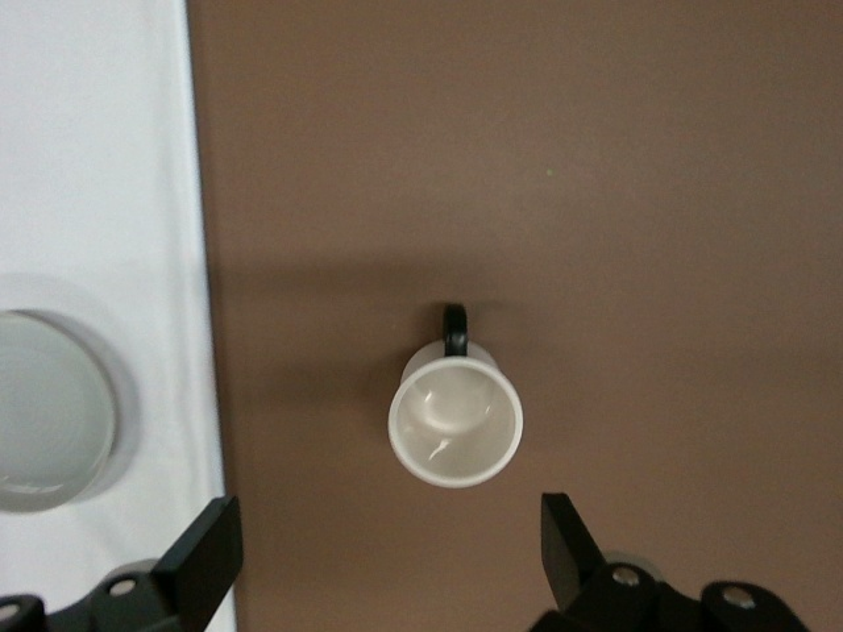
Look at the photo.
the gray plate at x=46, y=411 left/right of gripper = left
side shift to align with the mug (cm) = right 4.1
fingertip plane to the gray plate (cm) = 28.4
